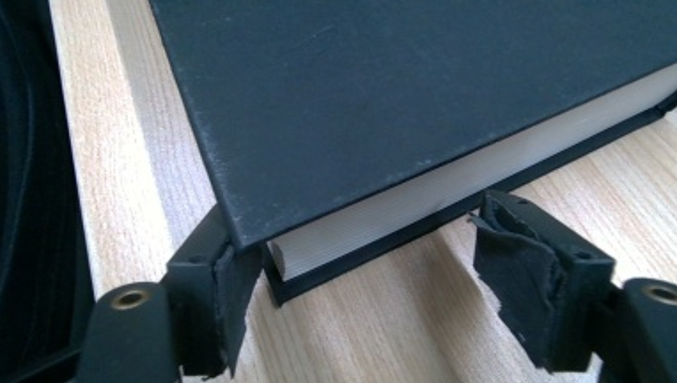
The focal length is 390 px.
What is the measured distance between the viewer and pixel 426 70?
0.093 m

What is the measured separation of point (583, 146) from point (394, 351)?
9.0 centimetres

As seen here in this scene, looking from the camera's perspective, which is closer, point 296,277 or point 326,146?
point 326,146

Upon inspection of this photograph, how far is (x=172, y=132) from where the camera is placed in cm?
13.4

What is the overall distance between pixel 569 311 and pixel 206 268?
63 mm

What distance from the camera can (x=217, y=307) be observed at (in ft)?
0.215

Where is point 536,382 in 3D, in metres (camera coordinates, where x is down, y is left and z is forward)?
(0.049, -0.050, 0.098)

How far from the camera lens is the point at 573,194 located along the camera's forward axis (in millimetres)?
121

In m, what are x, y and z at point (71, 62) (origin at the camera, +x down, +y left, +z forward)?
(-0.051, 0.105, 0.150)

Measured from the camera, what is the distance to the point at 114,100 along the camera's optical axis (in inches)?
5.56

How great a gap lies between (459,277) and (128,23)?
16.3cm

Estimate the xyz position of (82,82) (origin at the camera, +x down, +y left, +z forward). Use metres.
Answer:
(-0.042, 0.098, 0.146)

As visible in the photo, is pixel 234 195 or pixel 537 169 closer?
pixel 234 195

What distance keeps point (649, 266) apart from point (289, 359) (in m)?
0.105

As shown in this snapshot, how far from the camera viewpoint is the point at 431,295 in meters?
0.108

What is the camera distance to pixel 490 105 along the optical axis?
0.088 metres

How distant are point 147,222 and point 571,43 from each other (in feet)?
0.423

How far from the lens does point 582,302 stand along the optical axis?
0.067 metres

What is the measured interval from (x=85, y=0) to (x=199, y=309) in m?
0.169

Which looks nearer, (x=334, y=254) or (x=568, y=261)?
(x=568, y=261)

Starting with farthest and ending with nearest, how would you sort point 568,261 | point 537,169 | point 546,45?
point 537,169 → point 546,45 → point 568,261

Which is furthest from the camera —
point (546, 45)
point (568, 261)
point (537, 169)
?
point (537, 169)

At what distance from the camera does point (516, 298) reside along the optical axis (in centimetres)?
7.9
